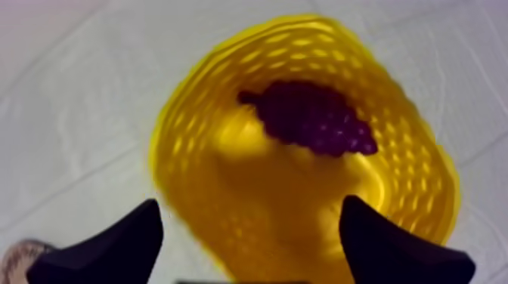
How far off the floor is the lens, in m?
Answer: 0.295
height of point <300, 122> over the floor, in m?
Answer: 0.025
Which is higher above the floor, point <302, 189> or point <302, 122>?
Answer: point <302, 122>
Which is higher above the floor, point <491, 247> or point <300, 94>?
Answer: point <300, 94>
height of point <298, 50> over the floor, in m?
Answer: 0.064
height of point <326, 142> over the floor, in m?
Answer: 0.024
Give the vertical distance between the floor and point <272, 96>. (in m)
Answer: 0.023
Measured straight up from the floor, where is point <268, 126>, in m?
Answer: 0.018
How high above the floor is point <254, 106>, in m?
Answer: 0.016
